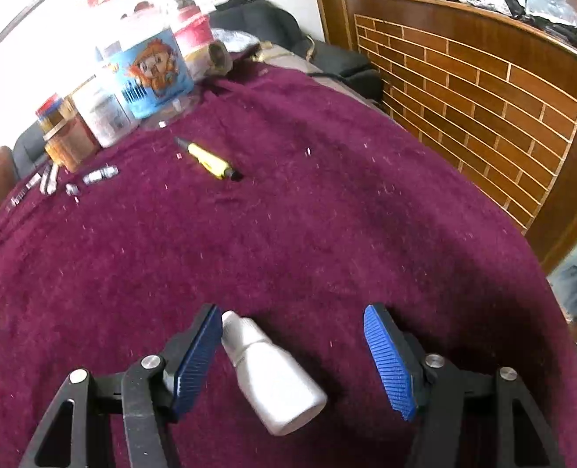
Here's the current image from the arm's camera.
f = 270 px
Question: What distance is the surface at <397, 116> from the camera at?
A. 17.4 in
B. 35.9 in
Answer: B

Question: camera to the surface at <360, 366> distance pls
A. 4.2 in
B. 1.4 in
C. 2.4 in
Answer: A

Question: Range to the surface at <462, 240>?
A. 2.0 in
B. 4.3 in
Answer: B

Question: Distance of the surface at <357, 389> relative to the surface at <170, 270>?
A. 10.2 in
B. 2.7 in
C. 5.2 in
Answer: C

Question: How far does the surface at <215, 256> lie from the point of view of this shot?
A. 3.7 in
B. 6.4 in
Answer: B

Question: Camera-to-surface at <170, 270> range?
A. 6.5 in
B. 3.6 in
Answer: A

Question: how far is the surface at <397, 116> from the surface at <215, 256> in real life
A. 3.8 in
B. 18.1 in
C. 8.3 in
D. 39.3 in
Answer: D

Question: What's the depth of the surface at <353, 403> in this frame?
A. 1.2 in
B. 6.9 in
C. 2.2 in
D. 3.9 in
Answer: D

